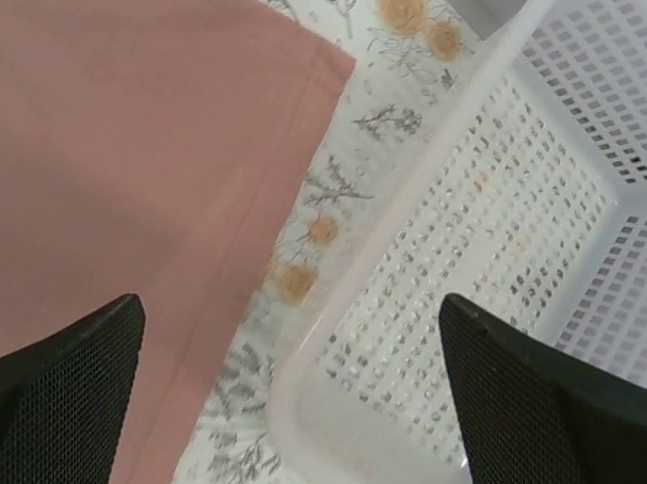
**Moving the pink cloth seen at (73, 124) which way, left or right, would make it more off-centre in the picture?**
Left

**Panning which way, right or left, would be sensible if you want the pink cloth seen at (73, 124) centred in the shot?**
Left

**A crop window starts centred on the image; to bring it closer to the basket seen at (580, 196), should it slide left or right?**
Right

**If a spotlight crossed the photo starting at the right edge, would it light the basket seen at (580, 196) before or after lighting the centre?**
Before

